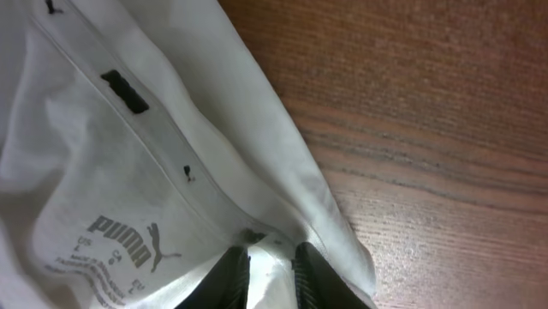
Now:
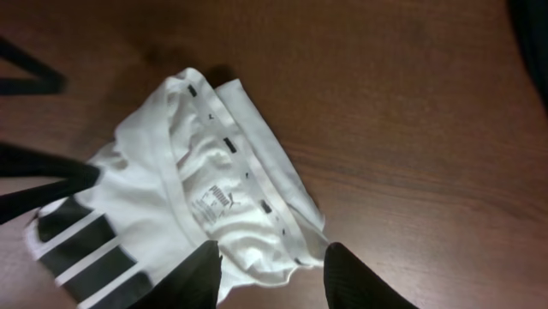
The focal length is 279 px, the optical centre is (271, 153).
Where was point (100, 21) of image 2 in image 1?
out of view
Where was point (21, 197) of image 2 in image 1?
moved
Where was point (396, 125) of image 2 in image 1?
[529, 68]
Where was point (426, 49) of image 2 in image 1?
out of view
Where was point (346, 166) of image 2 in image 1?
[416, 152]
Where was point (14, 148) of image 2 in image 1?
moved
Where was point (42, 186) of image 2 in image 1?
out of view
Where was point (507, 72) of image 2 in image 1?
out of view
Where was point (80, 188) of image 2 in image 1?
moved
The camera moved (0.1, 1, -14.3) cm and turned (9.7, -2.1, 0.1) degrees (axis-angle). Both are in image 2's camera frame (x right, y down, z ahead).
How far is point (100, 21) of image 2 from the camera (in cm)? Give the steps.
In image 1: out of view, so can't triangulate
Depth by eye: about 25.9 cm
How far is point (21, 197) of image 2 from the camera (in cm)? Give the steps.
In image 1: it moved, so can't triangulate
Depth by eye: about 14.2 cm
